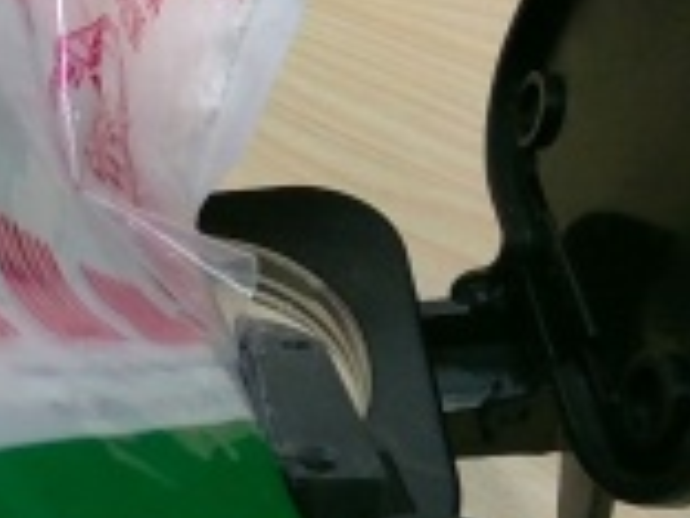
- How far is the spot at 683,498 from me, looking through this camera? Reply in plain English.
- The spot at 683,498 is at a depth of 0.097m.
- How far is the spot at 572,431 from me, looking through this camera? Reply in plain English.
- The spot at 572,431 is at a depth of 0.115m.
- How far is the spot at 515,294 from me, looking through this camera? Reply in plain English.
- The spot at 515,294 is at a depth of 0.135m.
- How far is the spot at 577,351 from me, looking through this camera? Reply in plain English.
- The spot at 577,351 is at a depth of 0.121m.
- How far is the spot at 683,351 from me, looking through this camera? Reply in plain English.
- The spot at 683,351 is at a depth of 0.102m.
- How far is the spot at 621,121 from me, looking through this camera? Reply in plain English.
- The spot at 621,121 is at a depth of 0.120m.
